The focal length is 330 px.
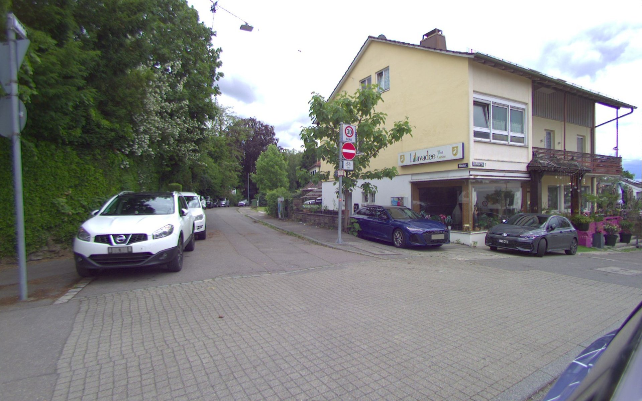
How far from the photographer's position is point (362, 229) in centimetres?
1391

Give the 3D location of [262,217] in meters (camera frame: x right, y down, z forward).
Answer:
(-3.78, 1.39, 23.39)

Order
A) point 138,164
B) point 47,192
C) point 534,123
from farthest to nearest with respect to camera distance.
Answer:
1. point 534,123
2. point 138,164
3. point 47,192

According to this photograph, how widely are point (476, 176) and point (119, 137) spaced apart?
12590 mm

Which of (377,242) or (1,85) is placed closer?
(1,85)

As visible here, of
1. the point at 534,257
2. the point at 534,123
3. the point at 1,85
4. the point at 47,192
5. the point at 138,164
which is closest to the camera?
the point at 1,85

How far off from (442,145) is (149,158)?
38.6ft

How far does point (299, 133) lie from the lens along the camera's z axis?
48.4ft

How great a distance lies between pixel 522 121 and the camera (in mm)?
15201

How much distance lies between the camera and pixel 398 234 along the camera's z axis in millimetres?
11704

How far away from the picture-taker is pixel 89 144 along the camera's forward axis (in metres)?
8.90

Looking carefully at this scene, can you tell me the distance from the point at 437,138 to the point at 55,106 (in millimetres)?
12977

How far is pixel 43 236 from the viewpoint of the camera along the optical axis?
7.65 metres

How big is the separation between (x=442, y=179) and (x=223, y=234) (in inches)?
366

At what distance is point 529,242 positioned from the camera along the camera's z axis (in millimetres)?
10932

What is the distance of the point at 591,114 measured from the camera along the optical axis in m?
21.1

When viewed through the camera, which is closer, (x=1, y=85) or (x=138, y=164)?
(x=1, y=85)

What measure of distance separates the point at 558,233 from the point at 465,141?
4443mm

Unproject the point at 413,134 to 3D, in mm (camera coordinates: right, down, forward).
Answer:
(4459, -2752, 15350)

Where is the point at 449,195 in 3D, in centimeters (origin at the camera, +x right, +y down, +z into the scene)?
(734, -7, 1835)

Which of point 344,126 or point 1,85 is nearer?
point 1,85

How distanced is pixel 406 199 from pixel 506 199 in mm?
4976

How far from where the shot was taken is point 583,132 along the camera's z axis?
20654 millimetres
